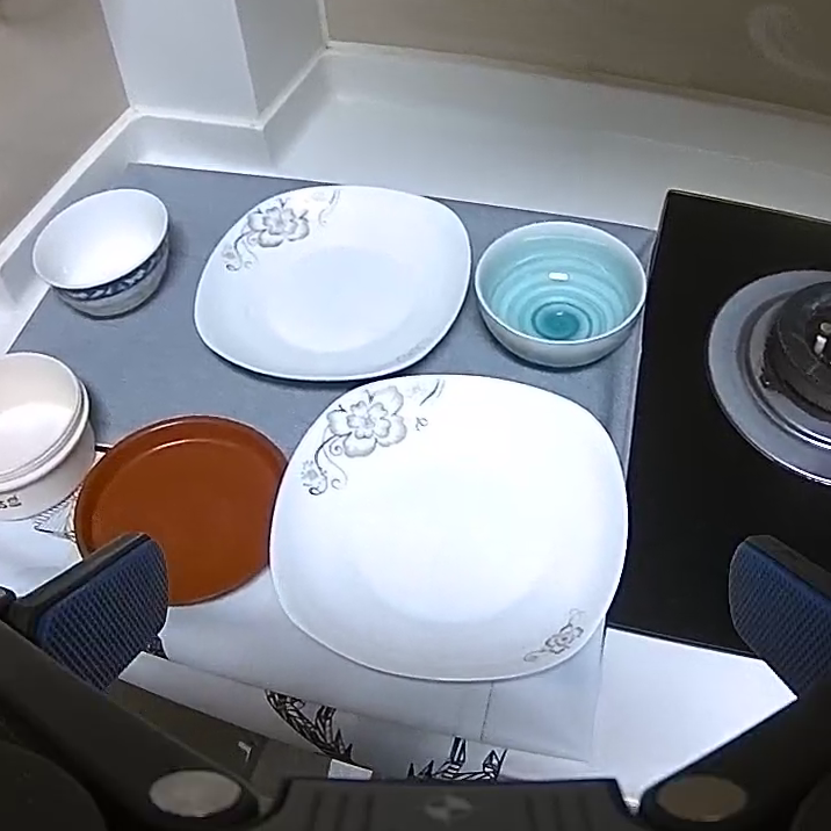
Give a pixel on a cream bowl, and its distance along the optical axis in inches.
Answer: <14, 436>, 21.7 inches
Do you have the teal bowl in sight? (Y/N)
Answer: Y
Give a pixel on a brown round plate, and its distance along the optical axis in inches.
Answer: <186, 506>, 20.4 inches
